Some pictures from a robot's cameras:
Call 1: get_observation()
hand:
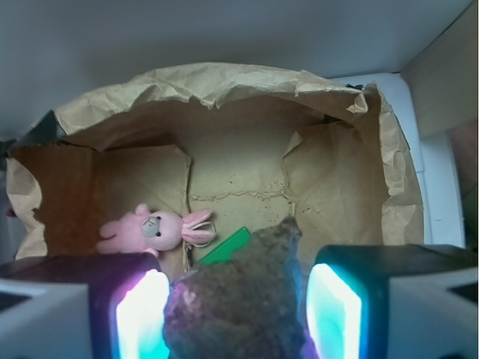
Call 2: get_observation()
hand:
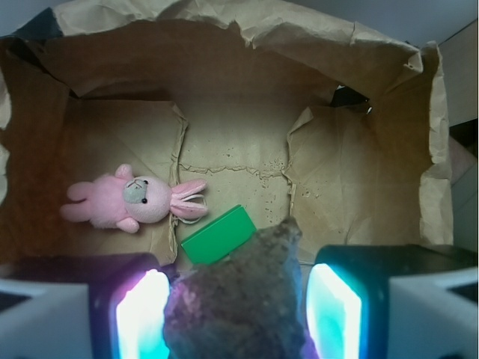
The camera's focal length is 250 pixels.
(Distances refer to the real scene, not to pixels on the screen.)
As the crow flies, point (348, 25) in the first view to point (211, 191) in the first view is 19.0 cm.
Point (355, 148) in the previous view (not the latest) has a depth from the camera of 23.5 cm.
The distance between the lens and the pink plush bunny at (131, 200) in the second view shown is 18.3 cm.
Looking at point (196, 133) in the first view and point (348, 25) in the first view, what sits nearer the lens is point (348, 25) in the first view.
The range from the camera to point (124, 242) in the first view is 23.4 cm.
